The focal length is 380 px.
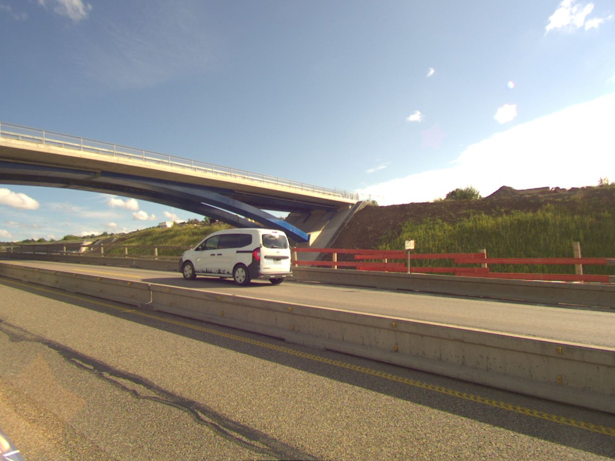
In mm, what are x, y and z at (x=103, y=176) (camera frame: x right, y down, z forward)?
(-16960, -4400, 30823)

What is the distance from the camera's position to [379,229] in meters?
50.9

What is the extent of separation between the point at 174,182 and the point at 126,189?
5.36 m

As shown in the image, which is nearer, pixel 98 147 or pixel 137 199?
pixel 98 147

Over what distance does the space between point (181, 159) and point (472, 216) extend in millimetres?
33251

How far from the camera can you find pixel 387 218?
53182mm

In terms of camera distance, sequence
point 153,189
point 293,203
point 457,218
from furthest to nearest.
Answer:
point 293,203, point 457,218, point 153,189

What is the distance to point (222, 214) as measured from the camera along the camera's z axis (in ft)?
157

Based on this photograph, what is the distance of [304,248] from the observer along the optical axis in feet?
34.3

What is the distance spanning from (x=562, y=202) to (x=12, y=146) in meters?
49.1

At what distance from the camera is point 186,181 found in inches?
1432

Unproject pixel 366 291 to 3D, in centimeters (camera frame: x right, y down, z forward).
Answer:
(170, 172, 1122)

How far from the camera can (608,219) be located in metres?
37.2

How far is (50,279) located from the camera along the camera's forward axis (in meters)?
11.0

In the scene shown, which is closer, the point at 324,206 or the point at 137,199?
the point at 137,199

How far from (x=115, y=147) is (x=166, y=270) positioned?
1532cm

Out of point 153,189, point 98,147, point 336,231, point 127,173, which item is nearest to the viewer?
point 98,147

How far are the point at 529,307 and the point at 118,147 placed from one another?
3001 cm

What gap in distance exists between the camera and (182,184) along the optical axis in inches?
1461

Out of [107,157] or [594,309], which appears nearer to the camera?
[594,309]

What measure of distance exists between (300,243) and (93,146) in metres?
24.6

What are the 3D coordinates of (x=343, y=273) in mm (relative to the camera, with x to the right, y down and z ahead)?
(1180, 1390, 12927)

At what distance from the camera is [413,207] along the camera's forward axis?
176 feet
